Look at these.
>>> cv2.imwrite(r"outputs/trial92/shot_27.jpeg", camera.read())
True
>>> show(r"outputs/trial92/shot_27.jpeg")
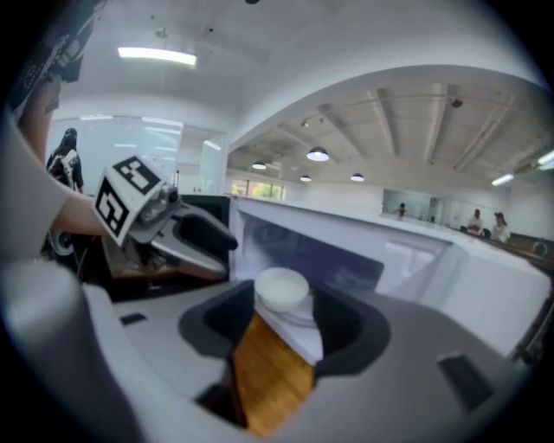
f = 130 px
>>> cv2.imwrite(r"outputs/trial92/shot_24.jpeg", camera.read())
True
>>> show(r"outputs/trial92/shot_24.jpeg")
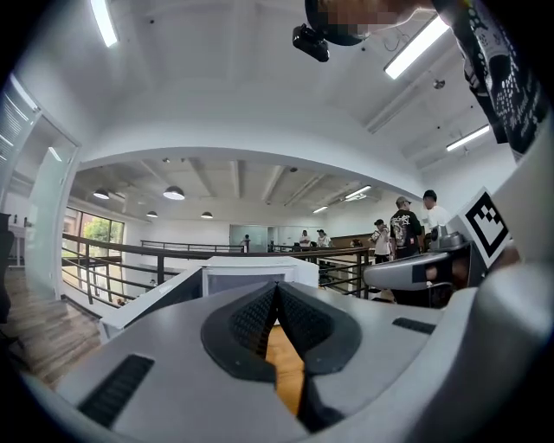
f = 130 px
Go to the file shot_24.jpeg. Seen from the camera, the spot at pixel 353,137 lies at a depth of 1.98 m.
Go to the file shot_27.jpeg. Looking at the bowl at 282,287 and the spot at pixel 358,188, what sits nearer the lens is the bowl at 282,287.
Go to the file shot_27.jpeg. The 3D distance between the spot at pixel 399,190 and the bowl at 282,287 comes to 5.45 m.
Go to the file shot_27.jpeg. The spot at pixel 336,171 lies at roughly 5.13 m from the camera.
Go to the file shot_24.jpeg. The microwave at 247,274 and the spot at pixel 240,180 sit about 4.65 m from each other.
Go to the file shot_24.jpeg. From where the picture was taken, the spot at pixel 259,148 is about 1.43 m away.
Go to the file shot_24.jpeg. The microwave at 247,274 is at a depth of 0.42 m.
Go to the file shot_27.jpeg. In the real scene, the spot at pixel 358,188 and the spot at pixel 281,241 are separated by 5.30 m, point to point.
